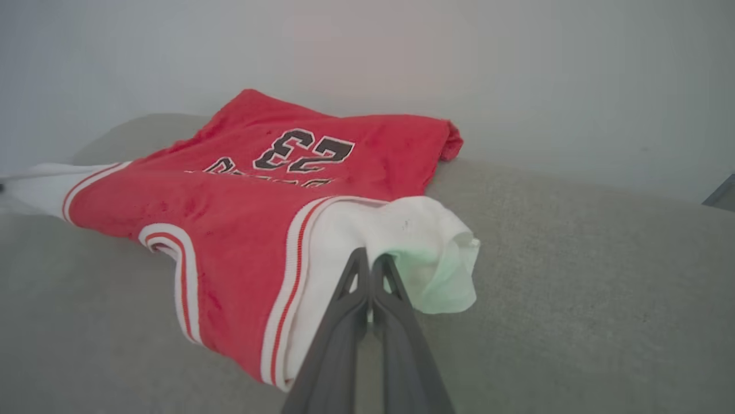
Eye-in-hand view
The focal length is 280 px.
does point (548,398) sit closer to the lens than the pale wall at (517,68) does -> Yes
